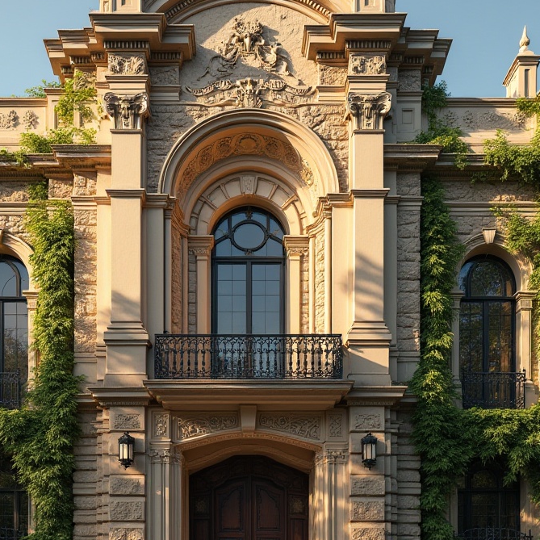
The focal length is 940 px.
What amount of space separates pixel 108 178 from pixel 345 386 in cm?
703

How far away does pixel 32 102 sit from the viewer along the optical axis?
872 inches

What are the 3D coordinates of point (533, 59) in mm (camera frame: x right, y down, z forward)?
(6271, -4998, 22810)

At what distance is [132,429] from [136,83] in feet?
24.4

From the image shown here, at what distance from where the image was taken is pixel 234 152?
21705 millimetres

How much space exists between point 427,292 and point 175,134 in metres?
6.52

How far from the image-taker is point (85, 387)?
20104mm

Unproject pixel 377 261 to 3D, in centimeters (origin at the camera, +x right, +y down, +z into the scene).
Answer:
(229, -18, 2014)

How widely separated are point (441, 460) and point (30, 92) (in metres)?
12.8

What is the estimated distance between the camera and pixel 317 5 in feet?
70.0

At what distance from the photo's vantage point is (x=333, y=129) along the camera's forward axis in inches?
827

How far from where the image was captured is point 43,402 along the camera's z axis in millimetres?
19860

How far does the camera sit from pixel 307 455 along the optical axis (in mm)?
20283

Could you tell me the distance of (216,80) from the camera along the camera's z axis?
21110 millimetres

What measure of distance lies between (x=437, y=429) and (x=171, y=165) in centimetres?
804

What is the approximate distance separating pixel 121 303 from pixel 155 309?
2.45 feet

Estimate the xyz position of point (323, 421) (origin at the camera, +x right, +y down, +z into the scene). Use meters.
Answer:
(1.12, 3.19, 19.66)

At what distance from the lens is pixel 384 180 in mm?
20939
